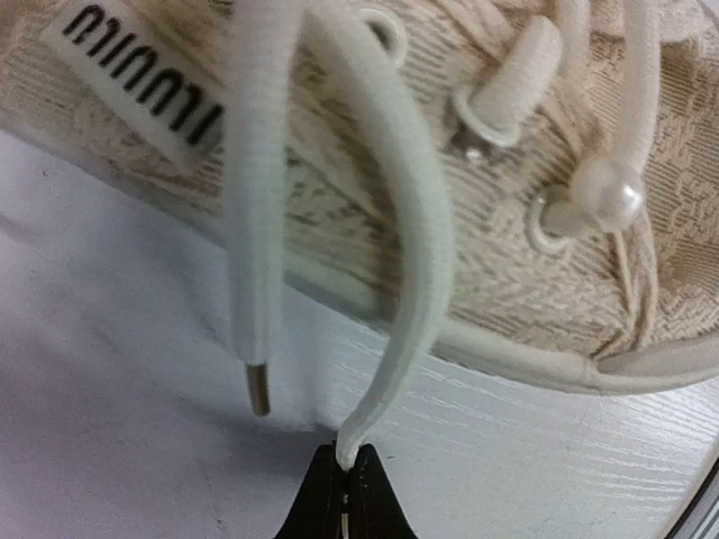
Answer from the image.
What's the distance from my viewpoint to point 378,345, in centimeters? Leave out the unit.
9.3

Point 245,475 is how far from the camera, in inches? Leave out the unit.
3.7

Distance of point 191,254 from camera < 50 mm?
No.

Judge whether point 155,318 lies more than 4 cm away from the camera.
Yes.

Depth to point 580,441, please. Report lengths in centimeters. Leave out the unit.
10.1

